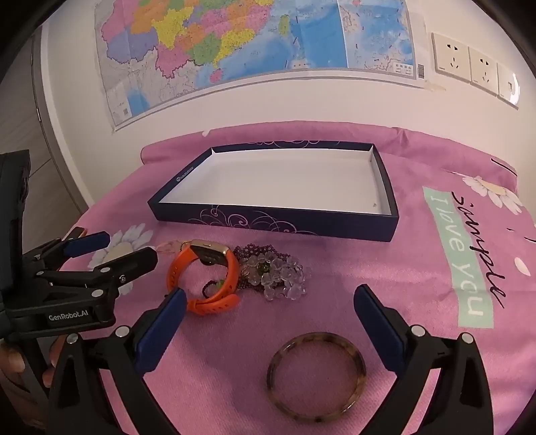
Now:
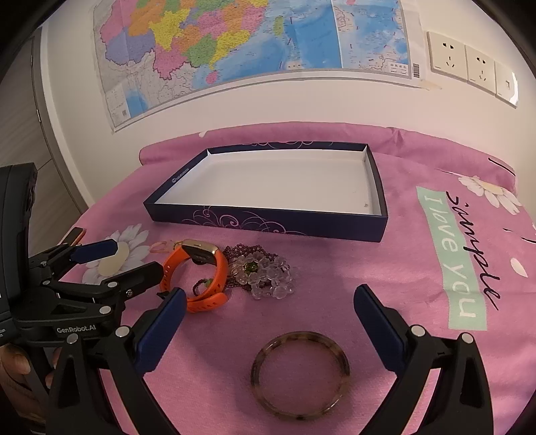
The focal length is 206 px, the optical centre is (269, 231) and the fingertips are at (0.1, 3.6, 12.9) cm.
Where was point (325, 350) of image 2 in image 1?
[341, 351]
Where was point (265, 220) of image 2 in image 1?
[275, 219]
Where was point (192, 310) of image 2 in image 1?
[201, 313]
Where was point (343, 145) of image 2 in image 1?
[349, 145]
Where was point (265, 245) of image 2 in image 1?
[275, 245]
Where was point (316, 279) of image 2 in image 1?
[330, 280]
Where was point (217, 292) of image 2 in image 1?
[229, 294]
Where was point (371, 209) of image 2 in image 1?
[380, 209]
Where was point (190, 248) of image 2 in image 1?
[198, 248]
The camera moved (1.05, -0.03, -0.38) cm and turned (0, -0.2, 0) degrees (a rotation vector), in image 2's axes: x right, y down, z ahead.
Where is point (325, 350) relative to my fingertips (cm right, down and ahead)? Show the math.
Same point in image 1: (341, 351)
Lens distortion: too large to triangulate
Depth by eye ≈ 11.8 cm
Right of the camera ≈ 3.8 cm
Down from the camera ≈ 8.0 cm
From the fingertips = (right, down, depth) - fingertips = (3.8, 8.0, 11.8) - (0.1, 3.6, 12.9) = (3.7, 4.4, -1.1) cm
Between the fingers? no
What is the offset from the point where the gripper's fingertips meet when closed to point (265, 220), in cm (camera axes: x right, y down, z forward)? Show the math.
Same point in image 1: (275, 219)
Lens distortion: small
Corrected for the turn = (275, 219) rotated by (0, 0.2, 0) degrees = (276, 219)
Disparity in x = 276 - 265 = 11 px
Pixels from centre = 276 - 269 = 7 px
Depth = (focal length × move right - pixels from centre × move ahead) / disparity = (206 × 1.05 - 7 × (-0.38)) / 11 = (216.3 - (-2.66)) / 11 = 218.96 / 11 = 19.9 cm
Right of the camera = (x - centre x) × depth / focal length = (265 - 269) × 19.9 / 206 = -0.4 cm
Down from the camera = (y - centre y) × depth / focal length = (220 - 231) × 19.9 / 206 = -1.1 cm
From the fingertips = (right, down, depth) - fingertips = (-0.4, -1.1, 19.9) - (0.1, 3.6, 12.9) = (-0.5, -4.7, 7.0) cm
Between the fingers? no
